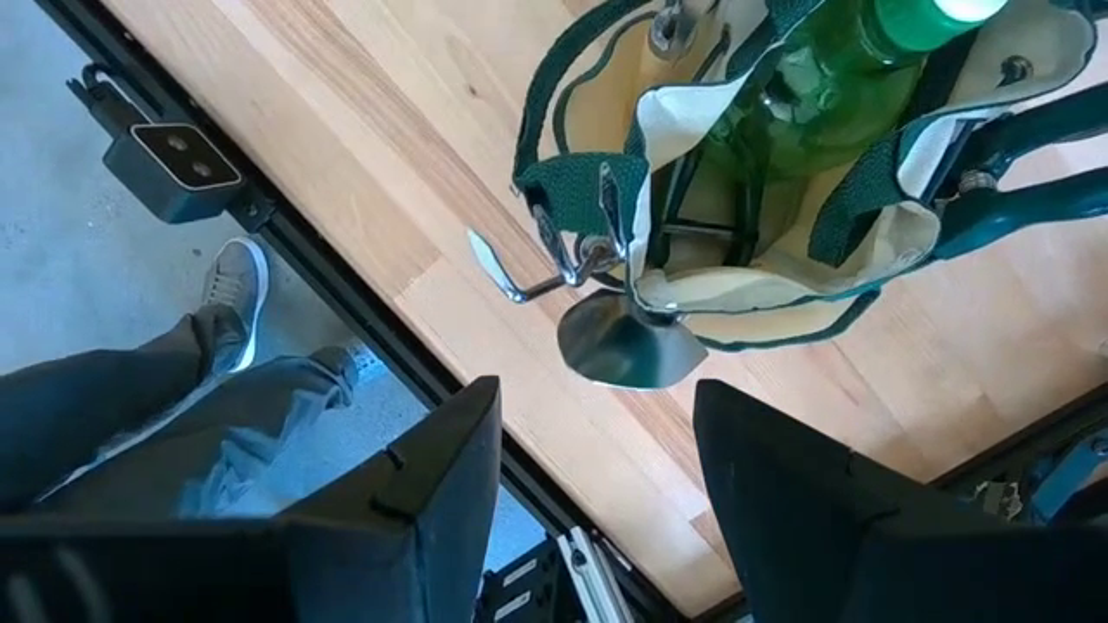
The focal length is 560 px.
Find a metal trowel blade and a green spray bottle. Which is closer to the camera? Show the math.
Metal trowel blade: pixel (632, 338), depth ≈ 17.6 cm
Green spray bottle: pixel (814, 104), depth ≈ 20.8 cm
Compare the depths: 17.6 < 20.8
Closer to the camera: metal trowel blade
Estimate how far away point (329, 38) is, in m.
0.305
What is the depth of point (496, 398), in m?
0.095
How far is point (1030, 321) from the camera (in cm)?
30.7
